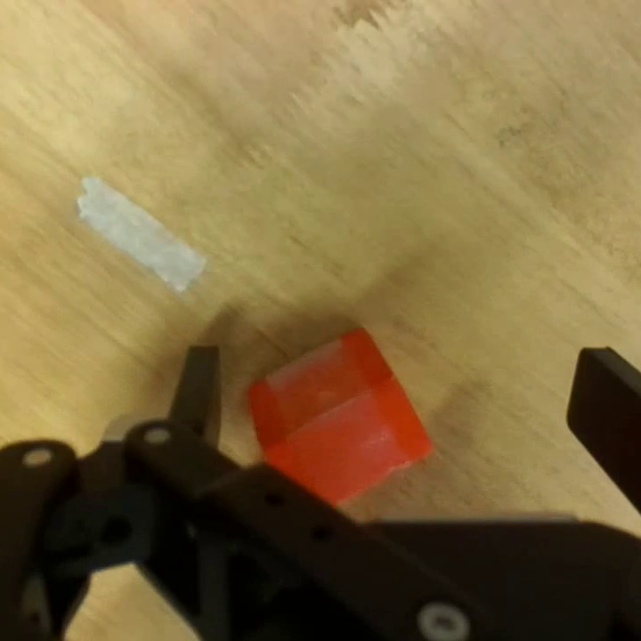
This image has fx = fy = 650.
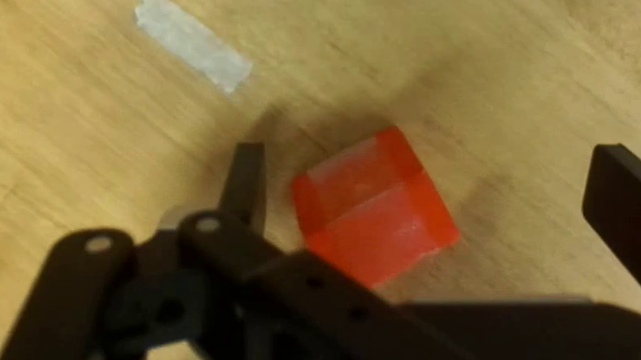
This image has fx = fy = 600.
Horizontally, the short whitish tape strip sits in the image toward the left.
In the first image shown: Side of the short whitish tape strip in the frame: left.
